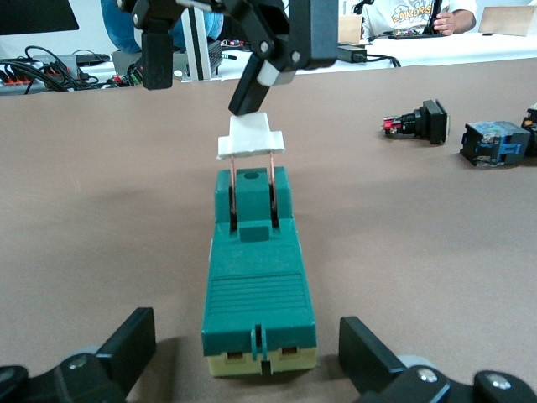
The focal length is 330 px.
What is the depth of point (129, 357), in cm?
12.3
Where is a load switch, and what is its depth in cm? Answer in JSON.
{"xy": [256, 269], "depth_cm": 14.3}
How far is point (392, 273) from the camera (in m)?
0.180
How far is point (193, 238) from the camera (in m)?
0.216
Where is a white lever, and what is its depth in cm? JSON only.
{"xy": [250, 137], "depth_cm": 19.9}
